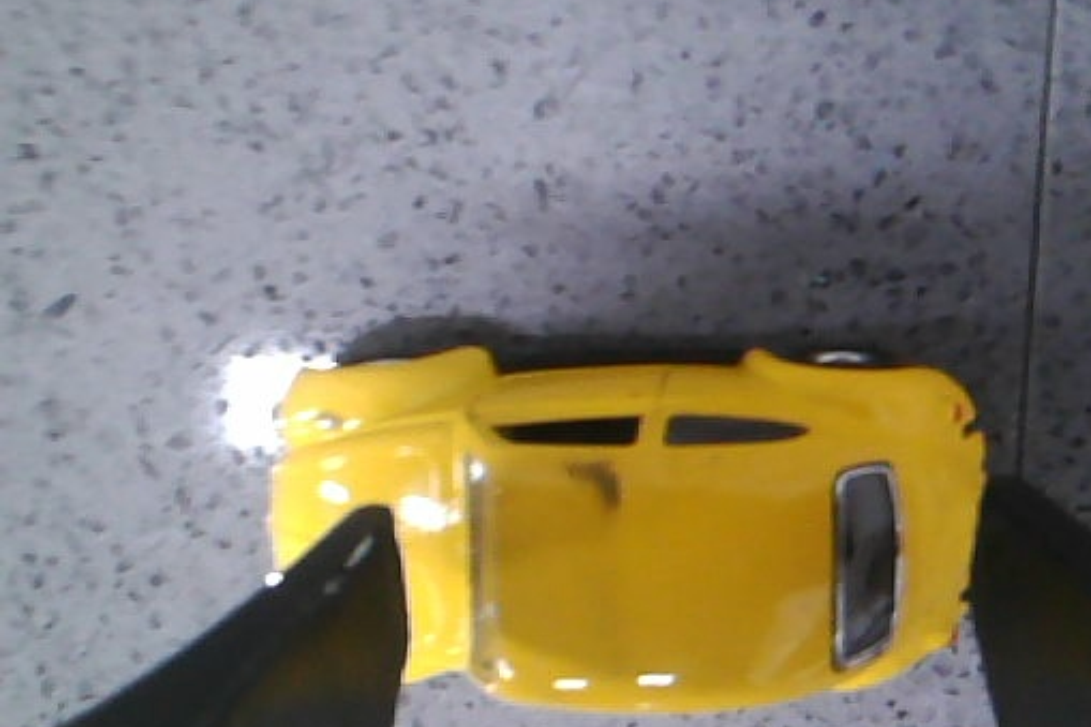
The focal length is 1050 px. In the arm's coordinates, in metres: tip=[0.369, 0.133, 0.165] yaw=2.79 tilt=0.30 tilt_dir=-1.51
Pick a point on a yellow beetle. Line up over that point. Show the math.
Yellow beetle: at (674, 539)
Spot straight below the gripper: (719, 531)
Gap right in the image: about -0.006 m
Gap up in the image: about -0.001 m
Image right, in the arm's axes = (cos(yaw), sin(yaw)) = (cos(2.79), sin(2.79)) = (-0.939, 0.344)
Image up, in the arm's axes = (-sin(yaw), cos(yaw)) = (-0.344, -0.939)
Move = gap right * image right + gap up * image up = -0.006 * (-0.939, 0.344) + (-0.001) * (-0.344, -0.939) = (0.006, -0.001) m
Target = tip + move = (0.369, 0.133) + (0.006, -0.001) = (0.375, 0.132) m
Length of the move = sqrt(0.006^2 + (-0.001)^2) = 0.006 m
Already lined up (within 0.02 m)? 0.006 < 0.02, so yes
